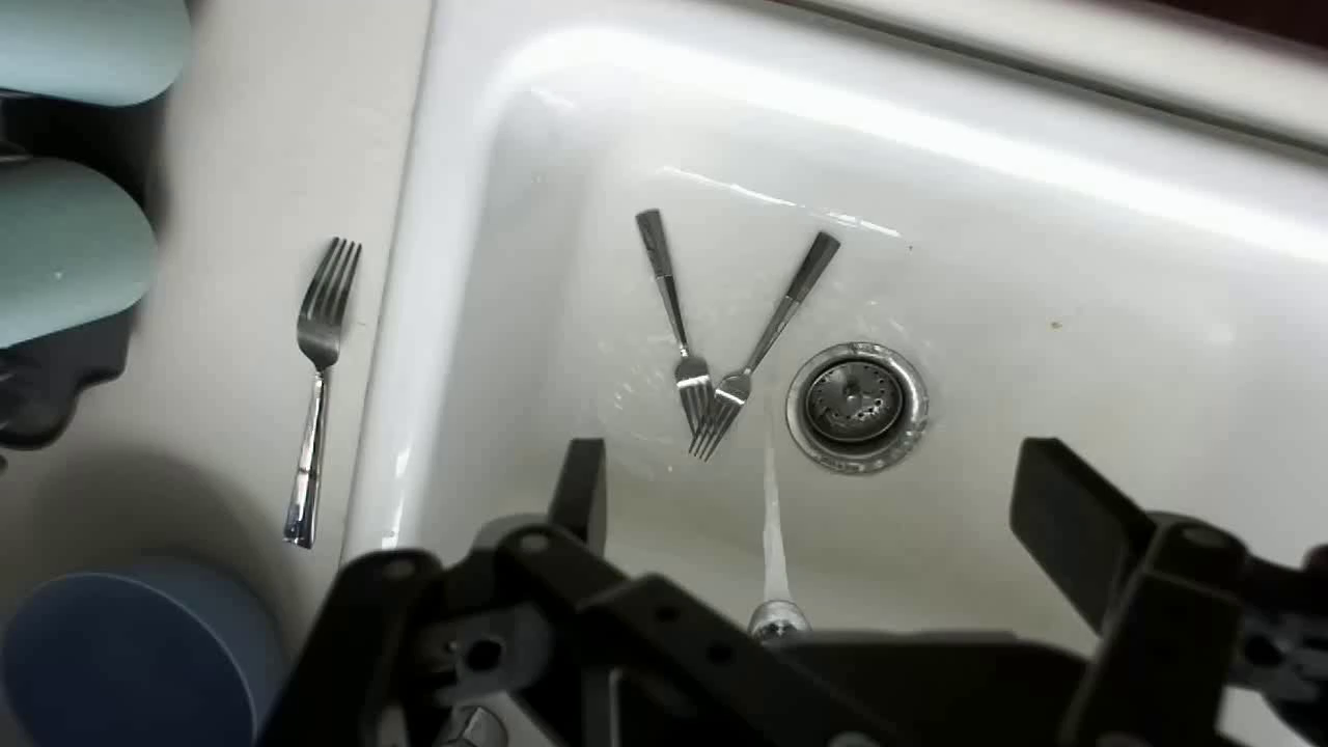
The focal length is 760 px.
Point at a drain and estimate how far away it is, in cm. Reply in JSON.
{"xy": [856, 398], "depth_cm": 59.9}
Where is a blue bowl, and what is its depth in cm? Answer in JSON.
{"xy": [130, 665], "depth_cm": 53.2}
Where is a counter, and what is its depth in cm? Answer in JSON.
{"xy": [260, 125], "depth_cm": 42.5}
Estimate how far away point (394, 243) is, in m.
0.43
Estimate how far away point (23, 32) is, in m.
0.32
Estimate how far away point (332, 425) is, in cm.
47.1
